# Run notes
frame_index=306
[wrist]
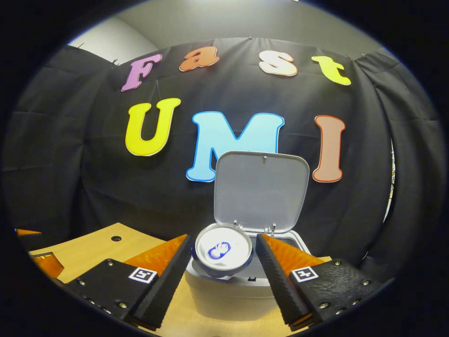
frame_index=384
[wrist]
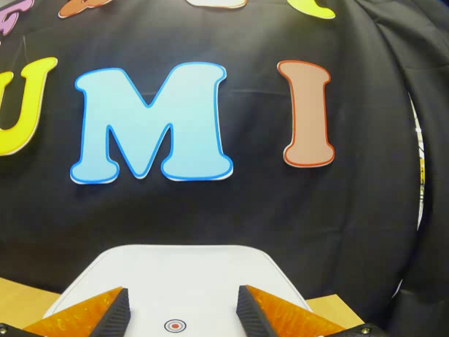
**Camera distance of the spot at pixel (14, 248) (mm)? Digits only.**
396

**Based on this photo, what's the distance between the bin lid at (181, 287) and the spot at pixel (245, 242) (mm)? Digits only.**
340

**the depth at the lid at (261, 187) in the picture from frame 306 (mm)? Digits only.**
282

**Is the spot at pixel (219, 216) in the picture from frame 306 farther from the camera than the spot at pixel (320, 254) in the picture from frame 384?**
No.

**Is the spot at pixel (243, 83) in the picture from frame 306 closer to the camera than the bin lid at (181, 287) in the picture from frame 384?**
No.

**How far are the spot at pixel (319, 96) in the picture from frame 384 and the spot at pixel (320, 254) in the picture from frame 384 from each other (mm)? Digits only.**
450

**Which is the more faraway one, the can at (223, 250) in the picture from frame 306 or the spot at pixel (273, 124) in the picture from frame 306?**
spot at pixel (273, 124) in the picture from frame 306

